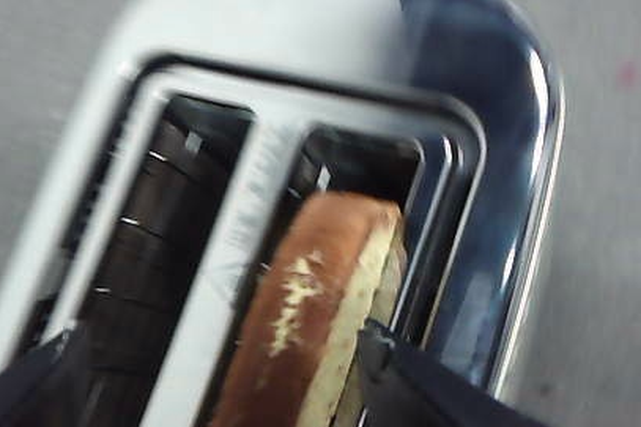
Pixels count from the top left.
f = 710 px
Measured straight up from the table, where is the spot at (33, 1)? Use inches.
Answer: 0.0 in
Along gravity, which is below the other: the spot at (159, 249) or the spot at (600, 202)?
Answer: The spot at (600, 202)
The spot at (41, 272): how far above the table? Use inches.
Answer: 7.0 in
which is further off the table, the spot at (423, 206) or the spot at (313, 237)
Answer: The spot at (313, 237)
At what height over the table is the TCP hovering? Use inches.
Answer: 9.8 in
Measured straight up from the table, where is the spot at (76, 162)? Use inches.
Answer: 7.0 in
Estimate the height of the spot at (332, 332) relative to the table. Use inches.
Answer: 8.7 in
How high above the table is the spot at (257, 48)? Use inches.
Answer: 7.1 in
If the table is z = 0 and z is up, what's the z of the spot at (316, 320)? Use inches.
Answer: 8.8 in
